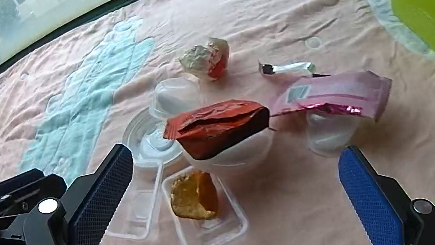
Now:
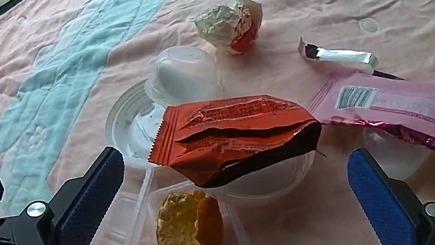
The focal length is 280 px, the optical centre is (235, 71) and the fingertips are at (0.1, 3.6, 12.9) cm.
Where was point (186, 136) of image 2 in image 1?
[183, 127]
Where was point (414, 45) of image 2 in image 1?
[350, 51]
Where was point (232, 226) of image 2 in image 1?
[224, 194]
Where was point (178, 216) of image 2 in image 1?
[185, 192]
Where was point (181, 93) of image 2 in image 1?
[176, 111]
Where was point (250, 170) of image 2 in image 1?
[228, 145]
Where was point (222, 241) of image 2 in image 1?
[218, 205]
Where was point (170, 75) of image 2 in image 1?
[166, 100]
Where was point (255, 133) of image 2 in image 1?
[227, 120]
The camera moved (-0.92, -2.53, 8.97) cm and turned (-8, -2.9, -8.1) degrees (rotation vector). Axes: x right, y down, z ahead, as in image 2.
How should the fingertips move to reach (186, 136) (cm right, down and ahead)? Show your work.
Same point in image 1: (183, 127)
Lens distortion: small
With the camera's turn undone = (183, 127) rotated by (8, 2.9, 8.1) degrees = (194, 80)
Shift in y = 80 - 136 = -56 px
Pixels from centre = 80 - 71 = 9 px
Depth = (focal length × move down - pixels from centre × move ahead) / shift = (280 × (-2.53) - 9 × 8.97) / (-56) = (-708.4 - 80.73) / (-56) = -789.13 / (-56) = 14.1 cm
Right of the camera = (x - centre x) × depth / focal length = (186 - 235) × 14.1 / 280 = -2.5 cm
Down from the camera = (y - centre y) × depth / focal length = (136 - 71) × 14.1 / 280 = 3.3 cm
Offset = (right, down, depth) - fingertips = (-2.5, 3.3, 14.1) - (0.1, 3.6, 12.9) = (-2.6, -0.3, 1.2) cm
Would the fingertips close on that exact spot? maybe
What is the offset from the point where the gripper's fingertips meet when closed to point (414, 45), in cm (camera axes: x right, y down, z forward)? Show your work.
Same point in image 1: (350, 51)
Lens distortion: too large to triangulate
Depth ≈ 24.1 cm
Right of the camera ≈ 18.2 cm
Down from the camera ≈ -2.6 cm
Offset = (right, down, depth) - fingertips = (18.2, -2.6, 24.1) - (0.1, 3.6, 12.9) = (18.1, -6.2, 11.2) cm
Would the fingertips close on that exact spot? no
